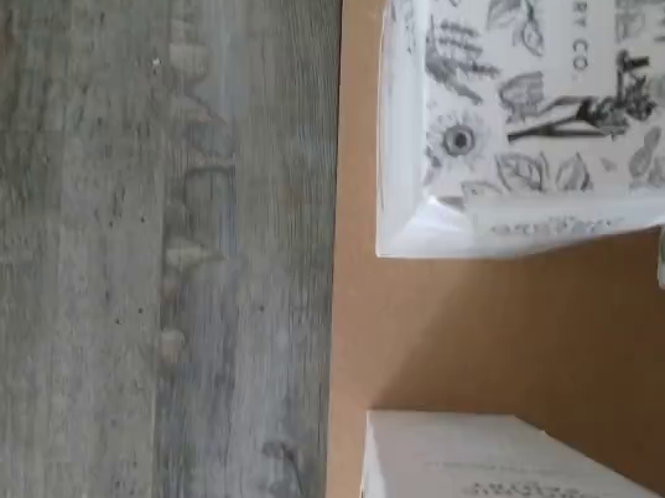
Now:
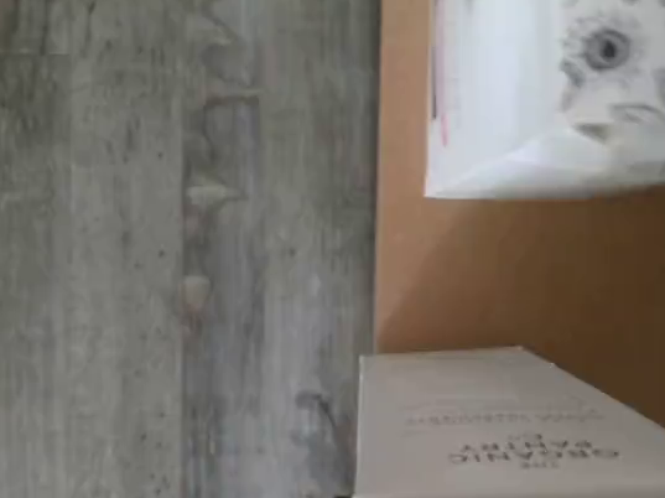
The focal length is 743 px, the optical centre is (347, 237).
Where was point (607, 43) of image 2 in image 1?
[459, 135]
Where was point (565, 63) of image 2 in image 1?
[428, 150]
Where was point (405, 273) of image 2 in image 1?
[358, 327]
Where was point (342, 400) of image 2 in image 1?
[306, 449]
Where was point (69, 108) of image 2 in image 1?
[61, 177]
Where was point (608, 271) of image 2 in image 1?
[542, 327]
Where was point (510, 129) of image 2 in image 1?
[408, 199]
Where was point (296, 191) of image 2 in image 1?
[266, 253]
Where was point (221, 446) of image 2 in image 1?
[191, 494]
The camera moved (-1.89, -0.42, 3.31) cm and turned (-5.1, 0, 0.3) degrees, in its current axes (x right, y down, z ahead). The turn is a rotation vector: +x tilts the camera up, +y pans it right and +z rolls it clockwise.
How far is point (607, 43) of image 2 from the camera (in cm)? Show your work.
Same point in image 1: (459, 135)
Lens distortion: small
Without the rotation = (459, 135) rotated by (5.1, 0, -0.3) degrees = (460, 66)
Disparity in x = 460 - 607 = -147 px
Pixels from centre = 460 - 347 = 113 px
Depth = (focal length · move right - pixels from centre · move ahead) / disparity = (743 · (-1.89) - 113 · 3.31) / (-147) = (-1404.27 - 374.03) / (-147) = -1778.3 / (-147) = 12.1 cm
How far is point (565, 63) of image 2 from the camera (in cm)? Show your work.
Same point in image 1: (428, 150)
Lens distortion: small
Without the rotation = (428, 150) rotated by (5.1, 0, -0.3) degrees = (429, 82)
Disparity in x = 429 - 565 = -136 px
Pixels from centre = 429 - 347 = 82 px
Depth = (focal length · move right - pixels from centre · move ahead) / disparity = (743 · (-1.89) - 82 · 3.31) / (-136) = (-1404.27 - 271.42) / (-136) = -1675.69 / (-136) = 12.3 cm
